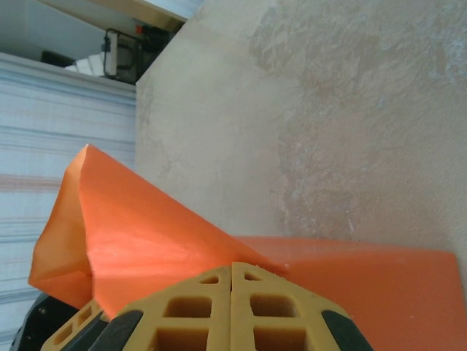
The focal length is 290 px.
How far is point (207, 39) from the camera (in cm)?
44.9
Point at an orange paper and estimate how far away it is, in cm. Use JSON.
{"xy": [117, 241], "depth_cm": 10.0}
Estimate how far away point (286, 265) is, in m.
0.100
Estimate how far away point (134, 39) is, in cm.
279.8
